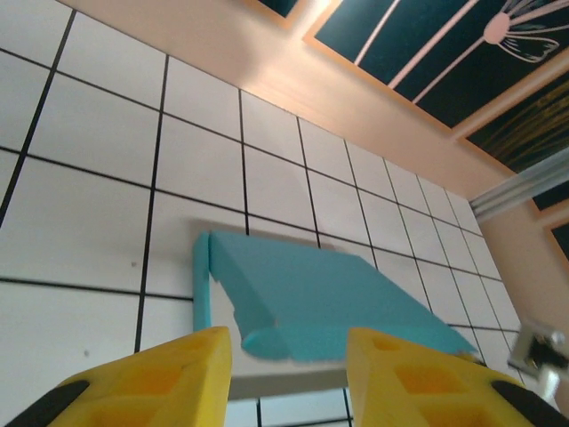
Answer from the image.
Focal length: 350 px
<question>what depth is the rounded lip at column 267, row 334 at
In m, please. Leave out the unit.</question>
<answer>0.195</answer>
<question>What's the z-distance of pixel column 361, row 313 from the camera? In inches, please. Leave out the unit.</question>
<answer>10.2</answer>
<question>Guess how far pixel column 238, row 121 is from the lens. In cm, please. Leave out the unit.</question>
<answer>44.3</answer>
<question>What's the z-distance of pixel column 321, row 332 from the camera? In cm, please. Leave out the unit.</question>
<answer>21.0</answer>
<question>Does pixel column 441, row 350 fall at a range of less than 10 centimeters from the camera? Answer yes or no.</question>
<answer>No</answer>
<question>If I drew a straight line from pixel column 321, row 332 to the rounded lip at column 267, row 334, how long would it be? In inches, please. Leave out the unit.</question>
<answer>1.4</answer>
